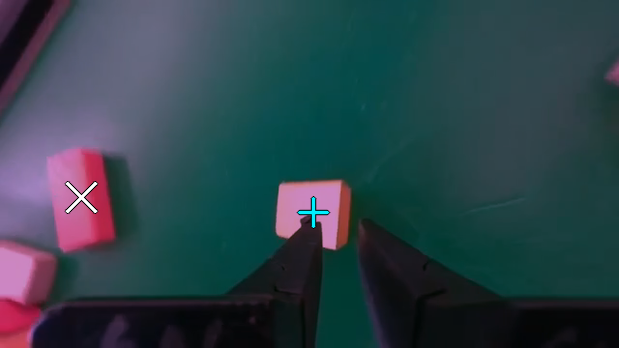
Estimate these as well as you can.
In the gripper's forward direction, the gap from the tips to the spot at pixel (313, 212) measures 5 centimeters.
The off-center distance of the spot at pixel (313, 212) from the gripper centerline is 1 centimeter to the left.
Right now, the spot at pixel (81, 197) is 19 centimeters from the gripper tips.
